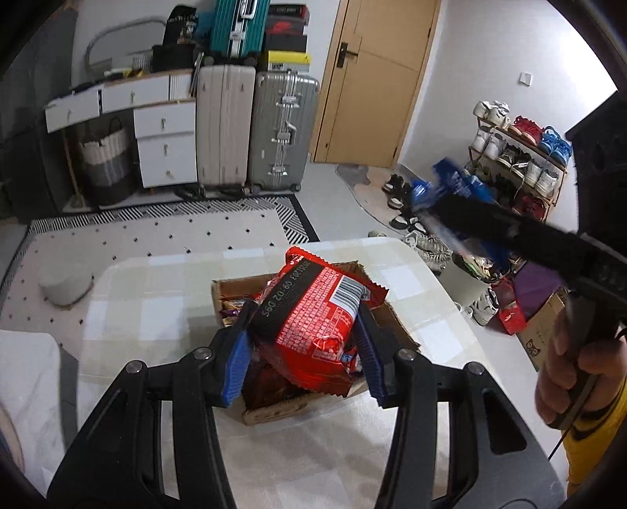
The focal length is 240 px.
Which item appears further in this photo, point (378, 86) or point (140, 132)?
point (378, 86)

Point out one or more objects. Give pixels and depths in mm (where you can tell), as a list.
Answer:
- open cardboard box [392,325]
- checked table [157,305]: 347 mm
- red snack packet [314,313]: 107 mm

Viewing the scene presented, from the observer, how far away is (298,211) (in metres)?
1.374

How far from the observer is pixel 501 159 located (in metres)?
1.022

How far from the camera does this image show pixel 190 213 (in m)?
1.190

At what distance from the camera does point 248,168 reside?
1.374 m

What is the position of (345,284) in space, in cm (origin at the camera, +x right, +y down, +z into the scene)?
(2.0, 2.0, 12.3)

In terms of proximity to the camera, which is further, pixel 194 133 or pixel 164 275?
pixel 194 133

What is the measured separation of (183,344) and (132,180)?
1405 mm

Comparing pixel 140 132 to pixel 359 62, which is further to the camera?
pixel 359 62

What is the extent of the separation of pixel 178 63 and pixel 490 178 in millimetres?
1970

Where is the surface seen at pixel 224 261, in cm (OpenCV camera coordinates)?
(-15.8, 2.9, 44.8)

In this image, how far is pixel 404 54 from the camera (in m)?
1.479

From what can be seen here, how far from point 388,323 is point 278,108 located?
3.983 feet

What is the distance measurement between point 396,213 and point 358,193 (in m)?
0.310

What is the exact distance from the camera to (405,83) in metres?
1.699

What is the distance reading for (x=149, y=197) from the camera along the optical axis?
123.7cm

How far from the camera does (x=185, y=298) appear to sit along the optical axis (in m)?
0.372
